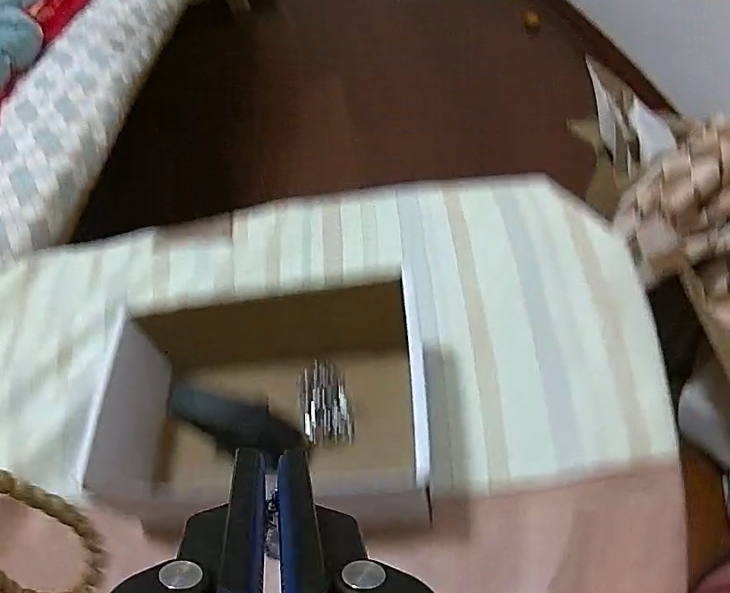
nearer item, the spot at pixel (527, 421) vs the spot at pixel (581, 13):
the spot at pixel (527, 421)
distance from camera to the spot at pixel (544, 52):
4.5 feet
camera-to-spot at pixel (393, 73) distance:
4.7 feet
the spot at pixel (97, 54) distance from lens:
2.7 feet
the spot at pixel (345, 141) z-depth:
4.2 feet
